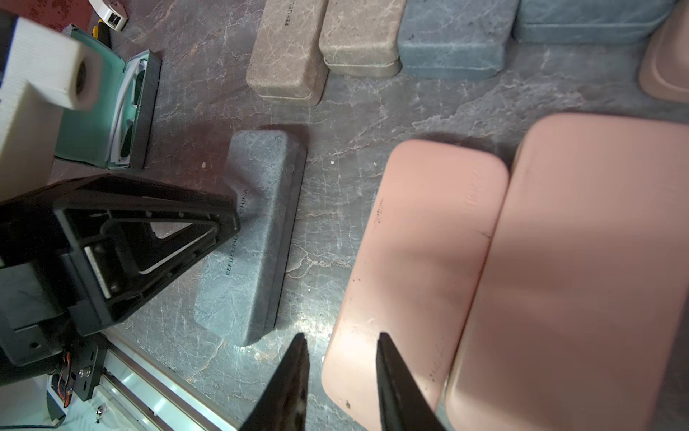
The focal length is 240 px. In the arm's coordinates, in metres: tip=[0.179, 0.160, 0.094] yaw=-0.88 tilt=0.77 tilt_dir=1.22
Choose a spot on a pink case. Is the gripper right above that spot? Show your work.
Pink case: at (443, 184)
Spot straight below the gripper: (382, 319)
Offset right in the picture ≈ 0.038 m
Offset up in the picture ≈ 0.072 m
Picture right, in the arm's axes = (cos(yaw), sin(yaw)) = (cos(-0.88), sin(-0.88)) = (0.637, -0.771)
Picture up, in the arm's axes = (-sin(yaw), cos(yaw)) = (0.771, 0.637)
Move = offset right · picture right + offset up · picture up = 0.038 · (0.637, -0.771) + 0.072 · (0.771, 0.637) = (0.080, 0.017) m
New position = tip + move = (0.179, 0.160) + (0.080, 0.017) = (0.259, 0.177) m
Length of the move = √(0.080² + 0.017²) = 0.082 m
Lined up (within 0.02 m)? 0.082 ≥ 0.02, so no
